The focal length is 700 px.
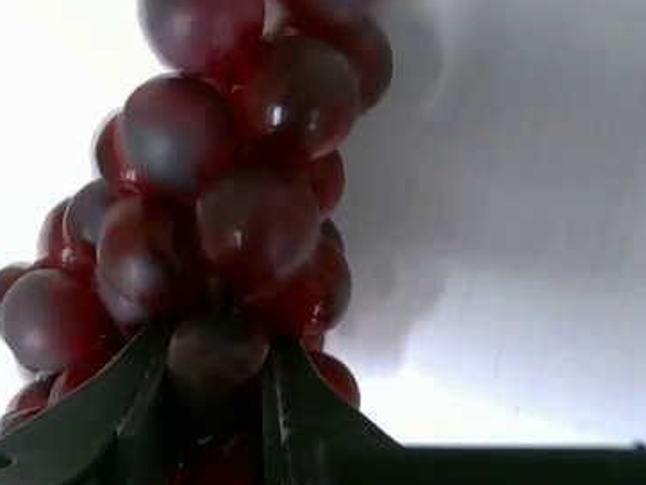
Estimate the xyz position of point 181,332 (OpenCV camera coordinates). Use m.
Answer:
(-0.024, 0.015, 0.118)

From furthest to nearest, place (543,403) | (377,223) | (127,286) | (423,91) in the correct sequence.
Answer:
(543,403), (377,223), (423,91), (127,286)

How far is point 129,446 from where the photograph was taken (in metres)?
0.085

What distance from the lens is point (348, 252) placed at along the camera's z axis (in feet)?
0.571

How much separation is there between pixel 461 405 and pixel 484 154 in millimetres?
80

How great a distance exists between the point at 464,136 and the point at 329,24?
38mm

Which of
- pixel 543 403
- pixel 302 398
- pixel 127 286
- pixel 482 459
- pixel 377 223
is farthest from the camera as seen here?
pixel 543 403

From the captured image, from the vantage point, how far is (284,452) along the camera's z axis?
0.272 feet

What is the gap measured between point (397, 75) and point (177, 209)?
0.170 ft

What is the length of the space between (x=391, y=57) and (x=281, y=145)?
0.100 feet

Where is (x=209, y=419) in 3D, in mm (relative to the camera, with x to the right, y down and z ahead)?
(-19, 30, 117)

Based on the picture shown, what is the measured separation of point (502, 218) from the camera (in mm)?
155

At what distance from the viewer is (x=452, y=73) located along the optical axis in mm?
139

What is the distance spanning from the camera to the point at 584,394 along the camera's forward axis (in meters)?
0.181

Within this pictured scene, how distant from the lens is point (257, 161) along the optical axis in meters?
0.123

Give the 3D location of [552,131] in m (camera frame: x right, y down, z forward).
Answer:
(0.044, -0.021, 0.140)

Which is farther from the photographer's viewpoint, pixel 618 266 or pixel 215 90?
pixel 618 266

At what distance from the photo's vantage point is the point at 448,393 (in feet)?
0.640

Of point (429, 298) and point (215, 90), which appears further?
point (429, 298)

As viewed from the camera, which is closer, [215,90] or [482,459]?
[482,459]

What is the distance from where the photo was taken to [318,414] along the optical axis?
0.301 ft

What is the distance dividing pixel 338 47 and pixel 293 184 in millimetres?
27

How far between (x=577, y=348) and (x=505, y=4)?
8.5 cm
